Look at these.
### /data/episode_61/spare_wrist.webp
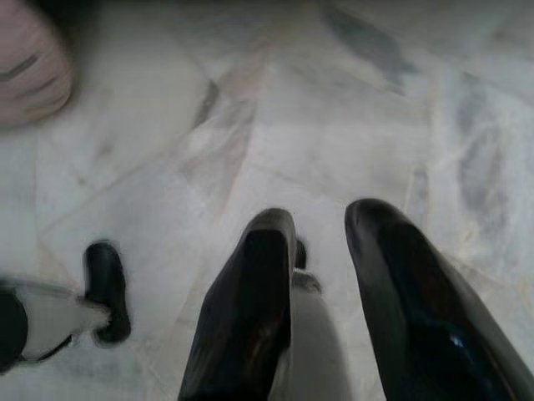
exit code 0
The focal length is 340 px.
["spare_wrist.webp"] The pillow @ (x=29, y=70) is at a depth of 52.2 cm.
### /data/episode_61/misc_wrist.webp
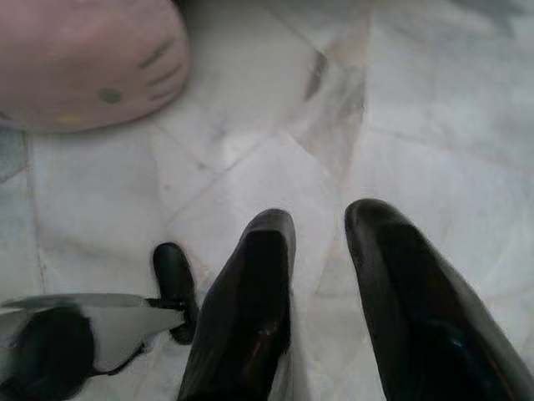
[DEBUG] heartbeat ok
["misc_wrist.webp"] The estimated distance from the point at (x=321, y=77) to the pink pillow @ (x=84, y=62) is 41.3 cm.
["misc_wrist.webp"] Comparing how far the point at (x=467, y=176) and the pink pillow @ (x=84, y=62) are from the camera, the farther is the point at (x=467, y=176).
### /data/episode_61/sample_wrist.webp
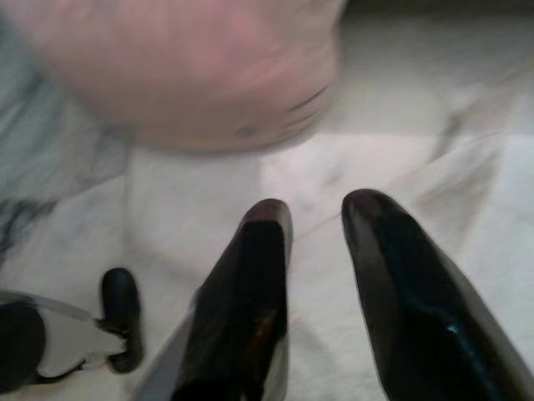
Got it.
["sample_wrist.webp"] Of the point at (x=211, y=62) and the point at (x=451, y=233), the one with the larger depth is the point at (x=451, y=233).
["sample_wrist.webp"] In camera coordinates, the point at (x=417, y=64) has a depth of 73.2 cm.
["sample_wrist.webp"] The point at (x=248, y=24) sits 35.6 cm from the camera.
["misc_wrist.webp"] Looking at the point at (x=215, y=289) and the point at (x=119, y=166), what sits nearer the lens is the point at (x=215, y=289).
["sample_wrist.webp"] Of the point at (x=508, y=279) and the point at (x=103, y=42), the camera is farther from the point at (x=508, y=279).
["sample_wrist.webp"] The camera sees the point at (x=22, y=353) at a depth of 33.8 cm.
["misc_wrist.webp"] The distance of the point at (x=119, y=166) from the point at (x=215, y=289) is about 67.8 cm.
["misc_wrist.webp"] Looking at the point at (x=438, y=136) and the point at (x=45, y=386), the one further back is the point at (x=438, y=136).
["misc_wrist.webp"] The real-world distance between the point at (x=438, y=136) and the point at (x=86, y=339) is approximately 64.9 cm.
